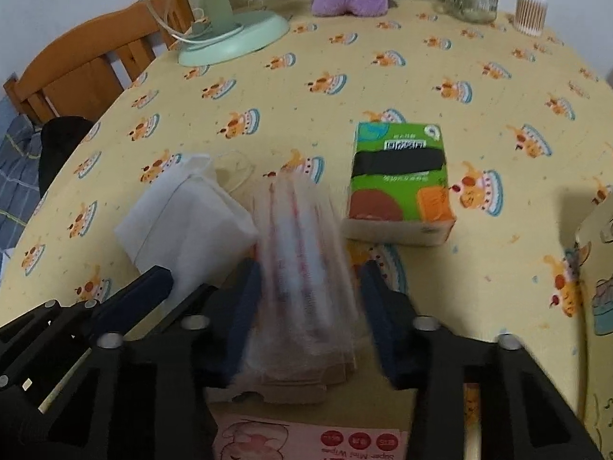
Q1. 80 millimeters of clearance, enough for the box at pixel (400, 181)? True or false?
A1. true

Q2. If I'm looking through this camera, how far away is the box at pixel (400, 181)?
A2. about 0.141 meters

